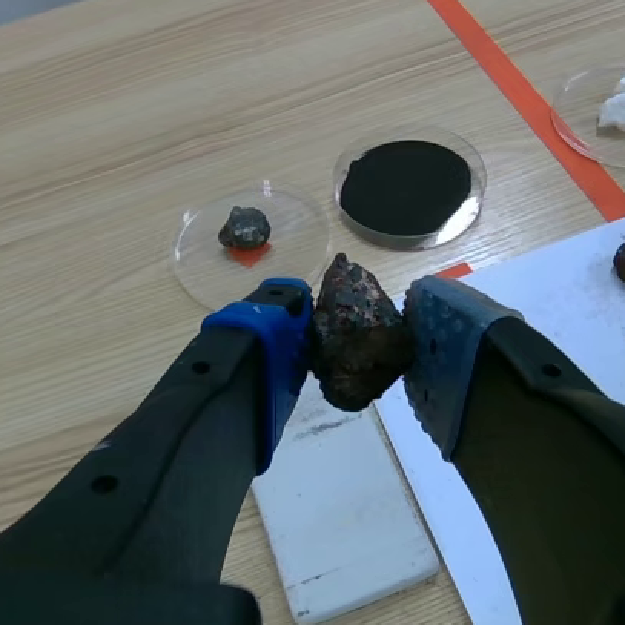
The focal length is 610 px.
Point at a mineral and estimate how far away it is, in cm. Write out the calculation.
Pixel: (357, 327)
Endpoints: (311, 360), (392, 300)
Size in the image = sqrt((392 - 311)^2 + (360 - 300)^2) = 101 px
True size: about 2.3 cm
Distance from the camera = focal length * true size / size in the image = 610 * 2.3 / 101 = 13.9 cm
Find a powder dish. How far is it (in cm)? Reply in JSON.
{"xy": [412, 188], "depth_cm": 35.1}
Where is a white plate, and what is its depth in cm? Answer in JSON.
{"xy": [349, 518], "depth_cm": 25.0}
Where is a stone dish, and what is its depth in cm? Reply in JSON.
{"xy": [211, 252], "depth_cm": 34.7}
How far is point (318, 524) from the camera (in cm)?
25.0
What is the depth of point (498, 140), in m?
0.37
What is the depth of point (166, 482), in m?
0.08
